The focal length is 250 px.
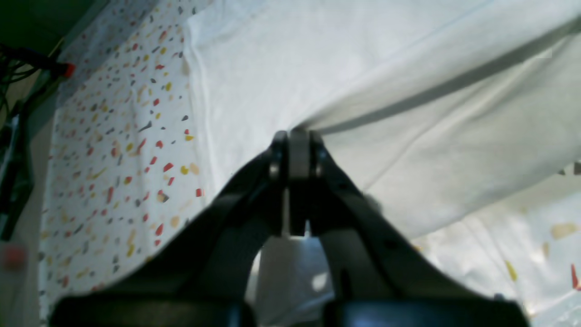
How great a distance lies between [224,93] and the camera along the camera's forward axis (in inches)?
9.90

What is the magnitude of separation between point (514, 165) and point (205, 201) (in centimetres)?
22.1

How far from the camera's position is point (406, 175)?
151mm

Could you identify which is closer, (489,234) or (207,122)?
(489,234)

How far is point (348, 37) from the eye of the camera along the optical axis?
0.654ft

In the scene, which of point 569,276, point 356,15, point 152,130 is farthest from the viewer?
point 152,130

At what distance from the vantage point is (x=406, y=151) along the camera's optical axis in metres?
0.152

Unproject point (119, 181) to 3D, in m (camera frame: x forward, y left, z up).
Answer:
(0.295, 0.212, -0.018)

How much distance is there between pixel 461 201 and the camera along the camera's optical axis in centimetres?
13.4

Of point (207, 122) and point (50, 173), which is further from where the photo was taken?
point (50, 173)

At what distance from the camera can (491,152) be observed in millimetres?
134

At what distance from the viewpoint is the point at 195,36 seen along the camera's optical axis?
0.306 m

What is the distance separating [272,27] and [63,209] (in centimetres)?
37.1

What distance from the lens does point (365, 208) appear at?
0.075 m

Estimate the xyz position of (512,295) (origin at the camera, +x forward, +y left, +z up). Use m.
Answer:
(0.116, -0.104, -0.062)

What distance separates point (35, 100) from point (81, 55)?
0.183 metres

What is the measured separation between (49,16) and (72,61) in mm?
205
